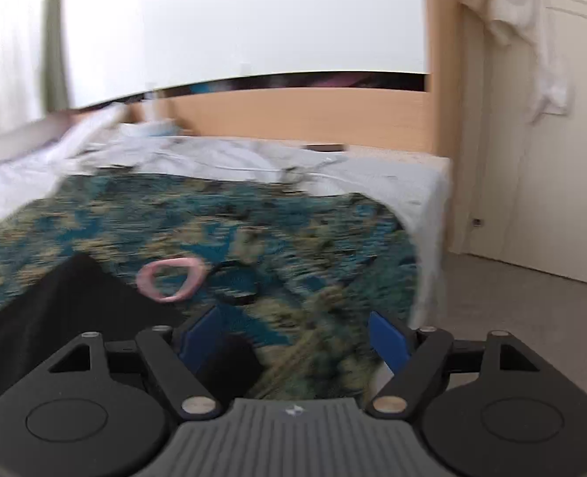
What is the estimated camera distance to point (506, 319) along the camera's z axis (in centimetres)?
80.5

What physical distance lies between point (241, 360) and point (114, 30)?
3.868 ft

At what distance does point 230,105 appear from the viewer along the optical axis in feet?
2.367

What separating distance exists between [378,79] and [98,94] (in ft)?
3.548

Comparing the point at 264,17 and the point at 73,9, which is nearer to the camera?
the point at 264,17

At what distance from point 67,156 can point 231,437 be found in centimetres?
99.1

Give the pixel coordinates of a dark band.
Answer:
[238, 290]

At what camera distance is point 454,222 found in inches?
42.24

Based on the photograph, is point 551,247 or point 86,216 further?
point 551,247

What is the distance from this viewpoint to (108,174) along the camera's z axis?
1.509 ft

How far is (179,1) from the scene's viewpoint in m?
0.651

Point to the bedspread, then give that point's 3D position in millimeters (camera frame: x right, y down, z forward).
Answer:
(299,224), at (6, -13, 303)

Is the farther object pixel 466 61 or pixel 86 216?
pixel 466 61

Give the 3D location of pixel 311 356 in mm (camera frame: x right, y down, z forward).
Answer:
(10, 70, 186)

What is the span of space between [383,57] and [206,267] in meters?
0.486

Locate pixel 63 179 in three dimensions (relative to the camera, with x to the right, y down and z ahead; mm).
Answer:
(-435, -109, 503)

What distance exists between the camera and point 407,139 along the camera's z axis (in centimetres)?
55.3

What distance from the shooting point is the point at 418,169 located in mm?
442

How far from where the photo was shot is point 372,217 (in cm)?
27.9

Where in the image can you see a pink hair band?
[170,279]
